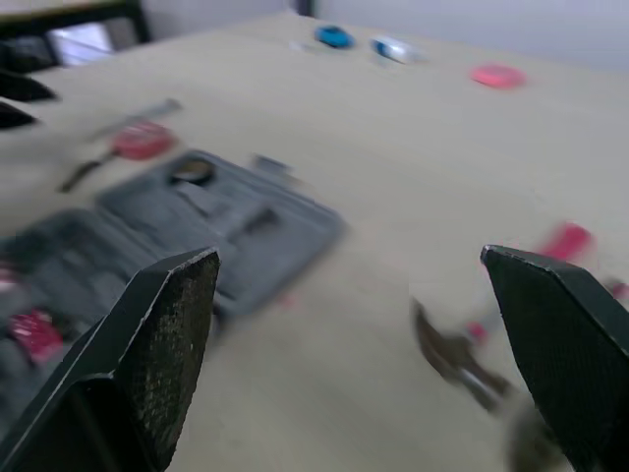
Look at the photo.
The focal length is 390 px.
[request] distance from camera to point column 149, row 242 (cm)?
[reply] About 29.4 cm
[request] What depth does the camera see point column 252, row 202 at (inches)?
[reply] About 12.9 in
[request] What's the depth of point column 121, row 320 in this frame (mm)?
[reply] About 62 mm
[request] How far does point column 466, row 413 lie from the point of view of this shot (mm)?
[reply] About 204 mm
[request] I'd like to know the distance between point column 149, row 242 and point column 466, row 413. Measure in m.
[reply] About 0.243 m
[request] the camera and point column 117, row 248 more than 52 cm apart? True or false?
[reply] False
